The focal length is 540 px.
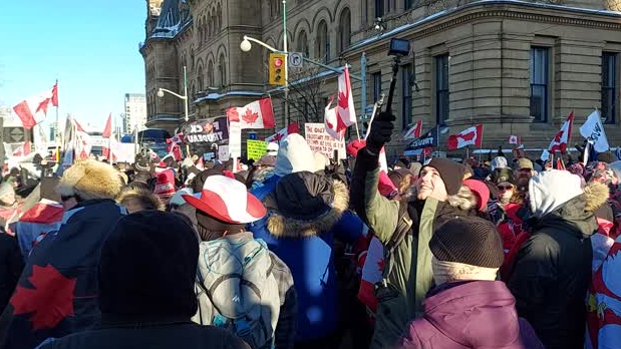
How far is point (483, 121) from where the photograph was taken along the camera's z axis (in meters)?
22.7

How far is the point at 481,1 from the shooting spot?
22.2 m

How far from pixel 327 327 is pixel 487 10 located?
2109 cm

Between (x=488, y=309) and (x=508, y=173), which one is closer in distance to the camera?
(x=488, y=309)

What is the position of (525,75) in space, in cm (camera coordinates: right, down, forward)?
(931, -428, 2332)

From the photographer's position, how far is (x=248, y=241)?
9.96ft

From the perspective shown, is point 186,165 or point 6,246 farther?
point 186,165

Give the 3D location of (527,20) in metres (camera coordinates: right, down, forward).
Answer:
(9.35, -6.64, 23.20)

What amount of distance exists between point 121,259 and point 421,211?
2344 mm

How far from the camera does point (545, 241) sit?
346 centimetres

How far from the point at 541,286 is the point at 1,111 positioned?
47116 millimetres

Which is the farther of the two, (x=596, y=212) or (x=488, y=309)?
(x=596, y=212)

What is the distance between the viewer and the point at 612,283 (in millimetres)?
3233

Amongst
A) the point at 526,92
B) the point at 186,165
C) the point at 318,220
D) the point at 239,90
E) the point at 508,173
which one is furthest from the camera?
the point at 239,90

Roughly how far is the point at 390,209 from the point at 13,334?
2.34 metres

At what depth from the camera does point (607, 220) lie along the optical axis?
4.62 metres

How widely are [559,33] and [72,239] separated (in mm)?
25169

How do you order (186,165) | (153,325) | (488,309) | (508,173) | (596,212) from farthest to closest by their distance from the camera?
1. (186,165)
2. (508,173)
3. (596,212)
4. (488,309)
5. (153,325)

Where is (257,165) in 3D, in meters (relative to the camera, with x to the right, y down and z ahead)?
(-0.78, -0.13, 7.90)

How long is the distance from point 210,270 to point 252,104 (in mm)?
12617

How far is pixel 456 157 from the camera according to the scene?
2314cm

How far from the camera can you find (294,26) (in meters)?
41.6

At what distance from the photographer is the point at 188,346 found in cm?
158
